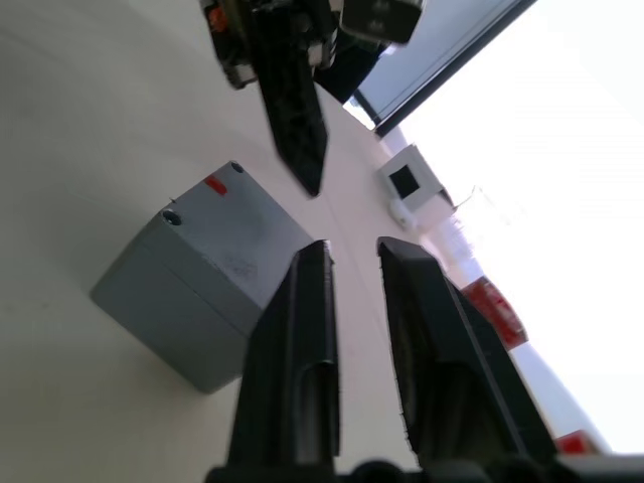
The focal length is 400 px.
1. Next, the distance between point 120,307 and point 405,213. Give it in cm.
49.0 centimetres
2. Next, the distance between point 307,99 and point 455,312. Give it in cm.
14.6 centimetres
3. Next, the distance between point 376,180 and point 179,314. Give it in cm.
53.3 centimetres
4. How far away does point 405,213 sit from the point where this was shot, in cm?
59.9 centimetres
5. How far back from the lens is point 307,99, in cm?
18.7 centimetres
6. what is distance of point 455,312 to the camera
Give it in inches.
2.7 inches
